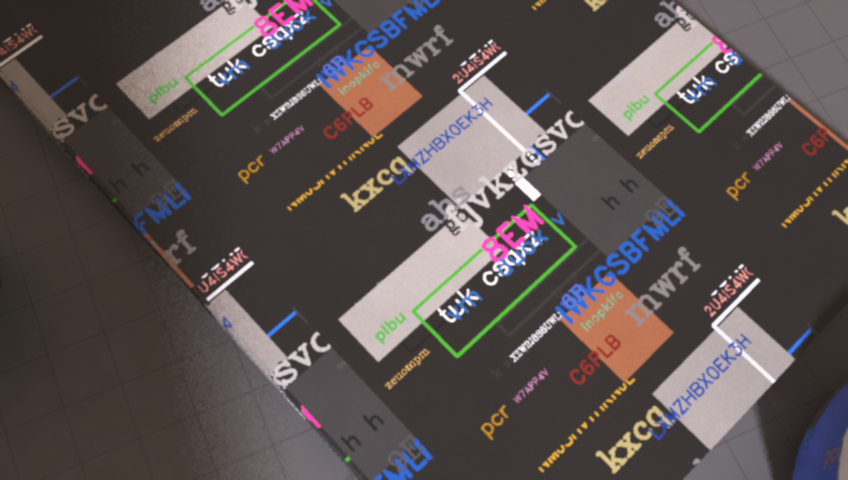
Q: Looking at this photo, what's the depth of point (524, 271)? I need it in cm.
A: I'd say 23.4 cm.
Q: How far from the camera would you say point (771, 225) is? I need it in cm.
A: Somewhere near 24.0 cm.
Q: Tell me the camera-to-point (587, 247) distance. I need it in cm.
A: Approximately 23.7 cm.
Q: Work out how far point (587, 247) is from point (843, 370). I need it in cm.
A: They're about 7.4 cm apart.
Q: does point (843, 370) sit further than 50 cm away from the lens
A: No
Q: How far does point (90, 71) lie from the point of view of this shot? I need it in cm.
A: Estimated at 25.2 cm.
